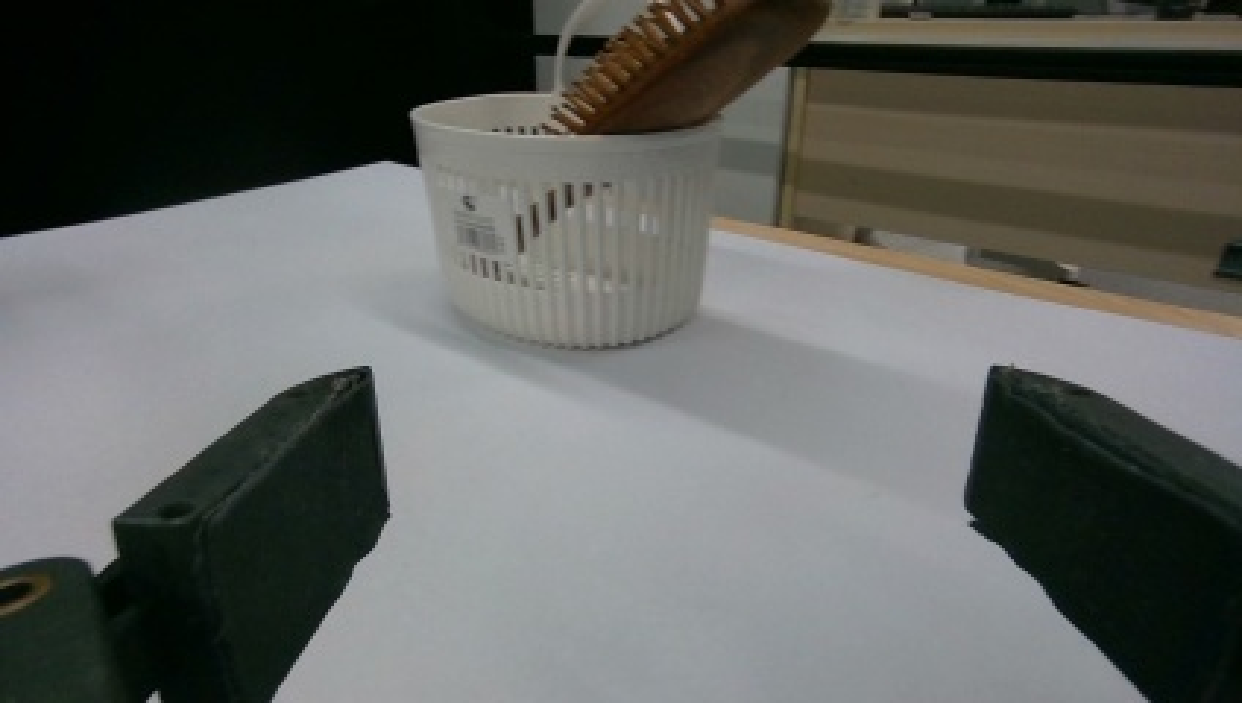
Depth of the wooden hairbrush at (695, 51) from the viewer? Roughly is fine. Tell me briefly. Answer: It's roughly 22 centimetres from the lens.
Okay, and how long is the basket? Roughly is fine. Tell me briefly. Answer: I make the basket about 13 centimetres.
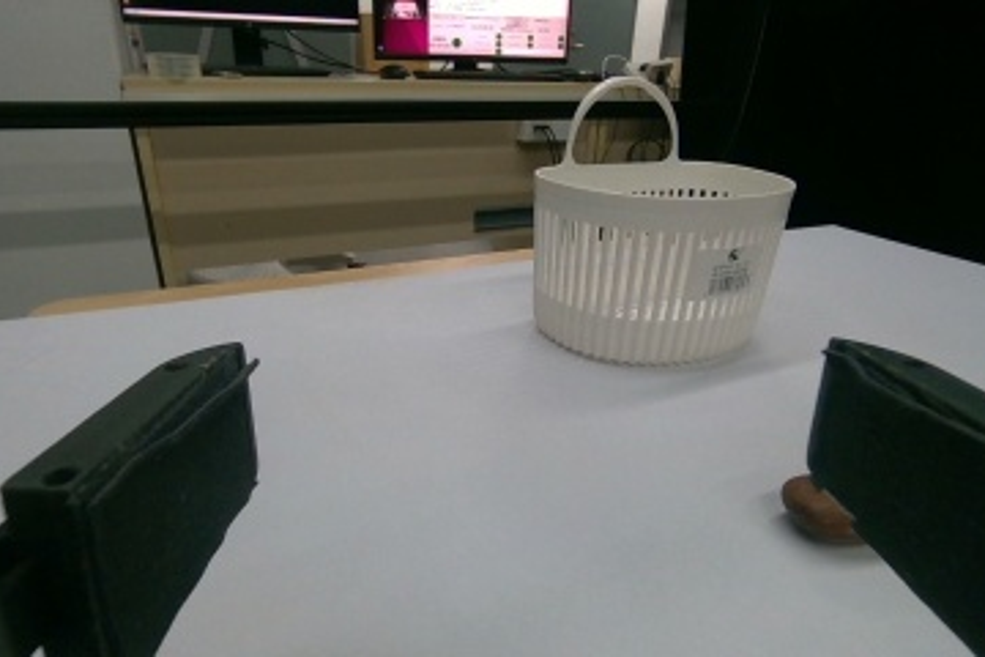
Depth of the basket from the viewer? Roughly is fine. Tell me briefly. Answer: It's roughly 31 centimetres from the lens.
